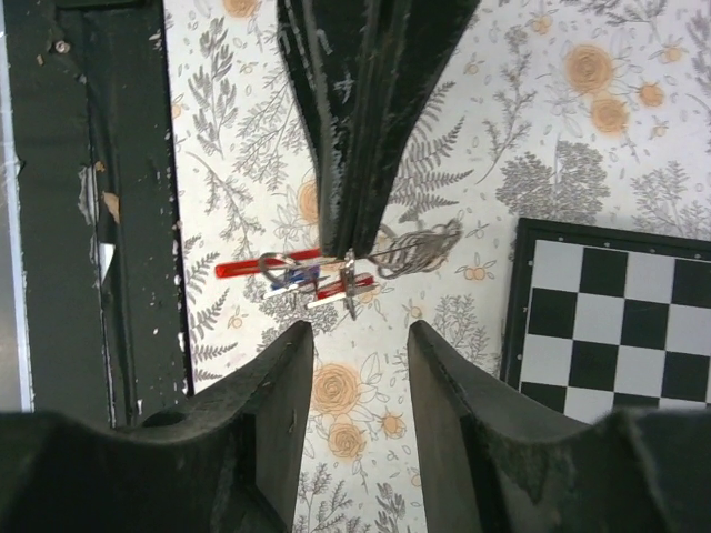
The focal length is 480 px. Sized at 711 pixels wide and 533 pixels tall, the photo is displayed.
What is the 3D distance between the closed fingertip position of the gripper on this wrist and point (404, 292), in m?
0.230

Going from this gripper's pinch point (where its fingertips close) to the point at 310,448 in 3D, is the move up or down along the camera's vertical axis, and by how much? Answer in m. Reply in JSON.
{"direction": "down", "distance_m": 0.121}

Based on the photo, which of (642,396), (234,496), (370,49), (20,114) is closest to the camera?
(234,496)

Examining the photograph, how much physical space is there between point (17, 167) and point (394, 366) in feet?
1.093

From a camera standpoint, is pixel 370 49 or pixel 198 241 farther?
pixel 198 241

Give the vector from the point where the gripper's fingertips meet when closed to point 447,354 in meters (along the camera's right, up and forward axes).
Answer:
(0.020, 0.000, -0.040)

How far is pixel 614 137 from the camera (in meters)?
0.380

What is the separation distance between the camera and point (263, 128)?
37.9 cm

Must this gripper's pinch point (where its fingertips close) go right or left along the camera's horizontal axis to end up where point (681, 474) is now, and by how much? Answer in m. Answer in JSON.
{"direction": "right", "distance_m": 0.020}

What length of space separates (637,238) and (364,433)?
25.6 centimetres

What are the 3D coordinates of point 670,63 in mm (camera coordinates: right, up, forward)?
(254, 164, 382)

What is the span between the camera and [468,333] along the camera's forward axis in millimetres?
375

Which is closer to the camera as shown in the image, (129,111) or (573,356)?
(573,356)

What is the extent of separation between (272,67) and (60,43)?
167 mm

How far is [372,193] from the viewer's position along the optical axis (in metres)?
0.131

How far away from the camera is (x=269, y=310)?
375mm

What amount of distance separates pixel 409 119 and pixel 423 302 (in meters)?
0.268

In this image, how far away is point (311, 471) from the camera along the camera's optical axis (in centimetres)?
37.2

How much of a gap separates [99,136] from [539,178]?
34.8 cm

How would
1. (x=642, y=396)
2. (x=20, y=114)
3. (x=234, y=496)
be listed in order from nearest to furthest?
(x=234, y=496), (x=642, y=396), (x=20, y=114)

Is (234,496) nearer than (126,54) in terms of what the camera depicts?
Yes

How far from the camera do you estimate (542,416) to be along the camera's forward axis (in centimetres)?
7.6

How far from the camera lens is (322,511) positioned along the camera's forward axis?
37.1cm

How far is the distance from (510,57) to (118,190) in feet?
1.074

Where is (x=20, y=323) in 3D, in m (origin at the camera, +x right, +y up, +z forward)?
(-0.260, -0.044, 0.372)

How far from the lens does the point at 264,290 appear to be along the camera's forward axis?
37.6 centimetres

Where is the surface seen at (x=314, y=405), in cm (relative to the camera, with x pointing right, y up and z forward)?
(-3.2, -10.9, 37.3)
